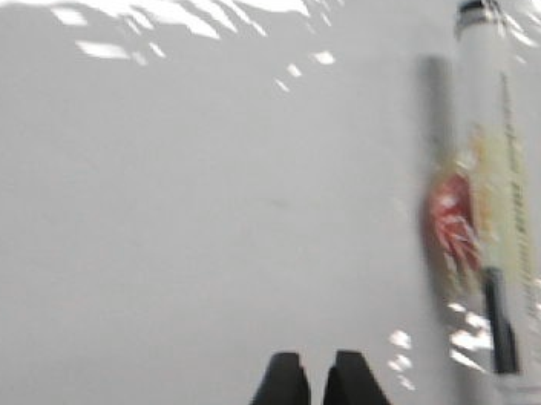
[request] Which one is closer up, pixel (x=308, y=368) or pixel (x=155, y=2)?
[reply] Of pixel (x=308, y=368) and pixel (x=155, y=2), the lower depth value goes to pixel (x=308, y=368).
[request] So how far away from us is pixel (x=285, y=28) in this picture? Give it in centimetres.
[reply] Measured from the camera, pixel (x=285, y=28) is 22.4 centimeters away.
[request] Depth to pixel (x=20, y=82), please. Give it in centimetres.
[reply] The range from the camera to pixel (x=20, y=82) is 19.0 centimeters.
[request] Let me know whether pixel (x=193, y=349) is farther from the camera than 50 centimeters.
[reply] no
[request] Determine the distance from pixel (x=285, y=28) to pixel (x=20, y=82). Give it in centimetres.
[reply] The distance from pixel (x=285, y=28) to pixel (x=20, y=82) is 7.7 centimeters.
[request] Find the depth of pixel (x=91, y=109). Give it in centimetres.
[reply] In this image, the depth of pixel (x=91, y=109) is roughly 19.6 centimeters.
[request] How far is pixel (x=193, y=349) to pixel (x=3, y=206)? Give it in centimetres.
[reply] In the real scene, pixel (x=193, y=349) and pixel (x=3, y=206) are separated by 5.7 centimeters, point to point.
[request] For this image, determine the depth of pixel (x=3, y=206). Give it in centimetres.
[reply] From the viewpoint of this photo, pixel (x=3, y=206) is 18.3 centimeters away.
